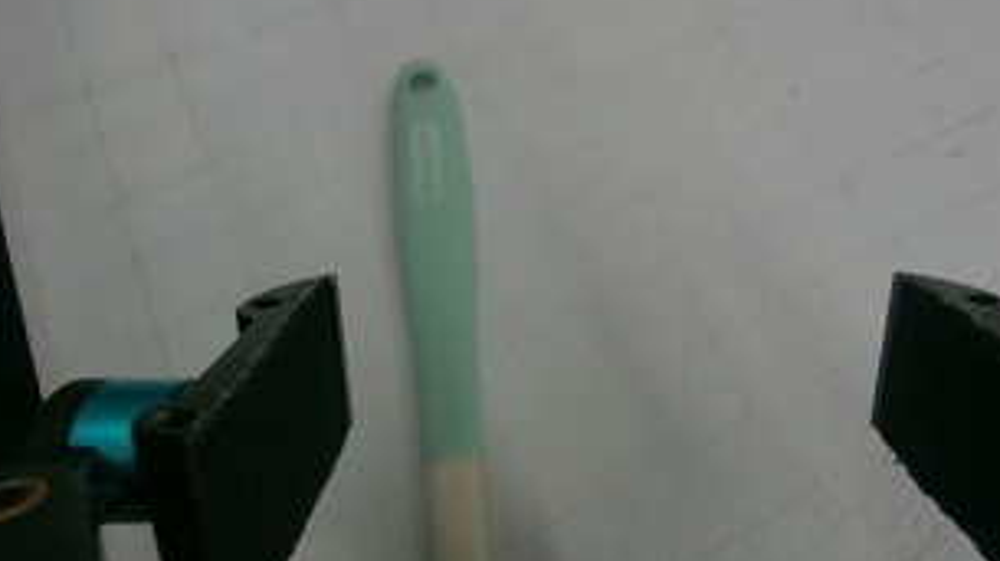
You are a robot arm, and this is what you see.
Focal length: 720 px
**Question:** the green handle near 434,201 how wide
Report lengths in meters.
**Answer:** 0.016 meters

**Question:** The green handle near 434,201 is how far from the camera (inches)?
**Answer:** 7.0 inches

